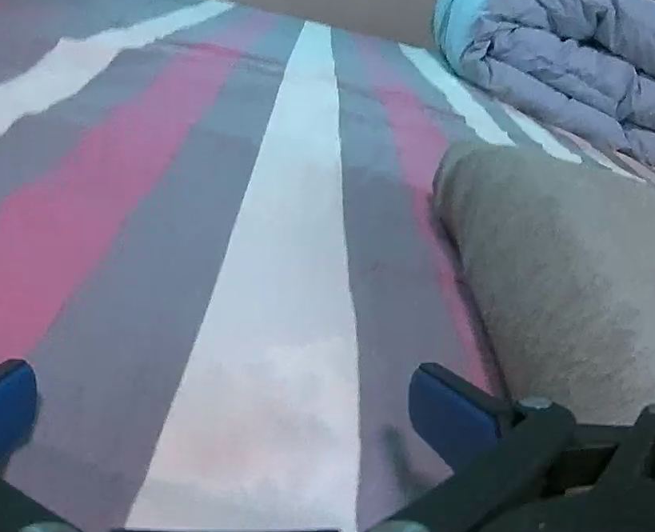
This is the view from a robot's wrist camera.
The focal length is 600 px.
**Question:** Distance from the surface at (312, 251) to the surface at (498, 333)? Report lengths in mm.
**Answer:** roughly 94 millimeters

**Question:** Distance from the surface at (194, 291) to the surface at (40, 20)? Report lengths in mm.
**Answer:** roughly 507 millimeters

**Question:** Distance from the surface at (223, 232) to the surface at (145, 181)? Report lengths in mm.
**Answer:** roughly 59 millimeters

**Question:** the surface at (312, 251) further from lens than the surface at (40, 20)
Reply YES or NO.
**Answer:** NO

**Question:** What's the distance from my viewpoint to the surface at (223, 232)? Report lengths in mm.
**Answer:** Close to 264 millimeters.

**Question:** whats closer to the camera the surface at (145, 181) or the surface at (194, 291)
**Answer:** The surface at (194, 291), I think.

